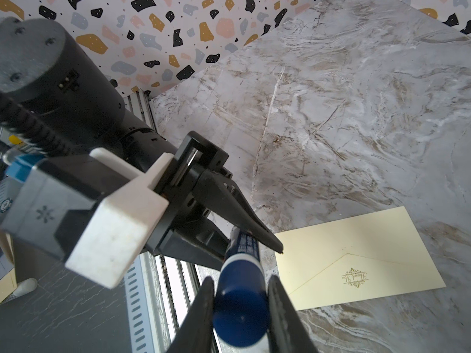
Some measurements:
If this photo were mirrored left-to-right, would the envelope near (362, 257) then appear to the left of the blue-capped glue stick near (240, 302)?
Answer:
Yes.
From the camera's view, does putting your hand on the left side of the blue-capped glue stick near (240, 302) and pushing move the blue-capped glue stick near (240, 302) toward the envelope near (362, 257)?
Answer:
Yes.
